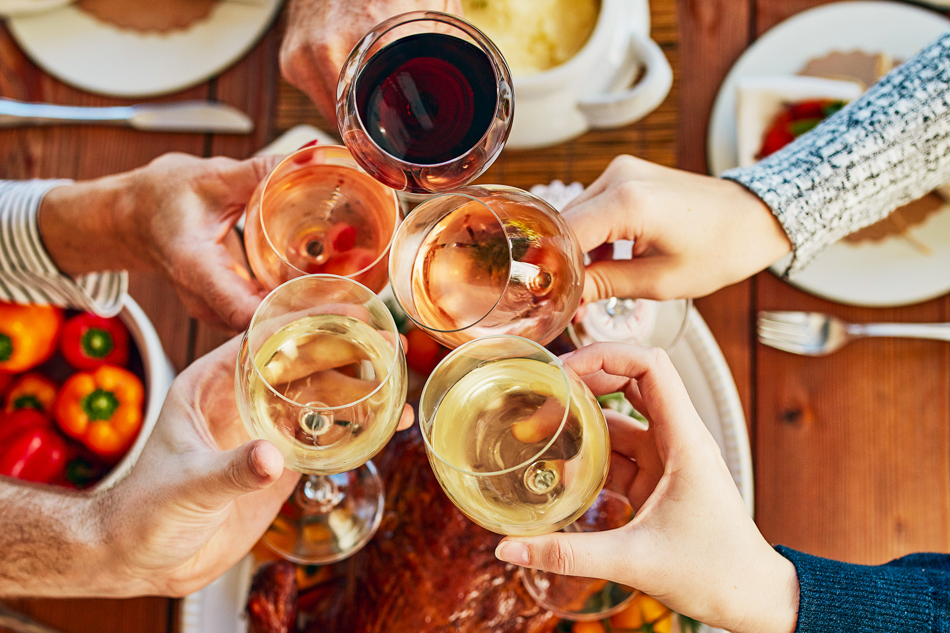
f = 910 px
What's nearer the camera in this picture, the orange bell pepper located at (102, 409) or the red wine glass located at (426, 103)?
It's the red wine glass.
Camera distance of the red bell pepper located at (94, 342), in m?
About 0.676m.
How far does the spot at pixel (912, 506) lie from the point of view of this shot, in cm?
The camera is 65.6cm from the spot at pixel (912, 506).
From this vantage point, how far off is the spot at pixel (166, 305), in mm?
Somewhere near 708mm.
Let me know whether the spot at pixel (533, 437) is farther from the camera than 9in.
Yes.
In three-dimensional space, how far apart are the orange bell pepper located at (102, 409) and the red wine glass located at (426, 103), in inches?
Around 13.7in, point to point.
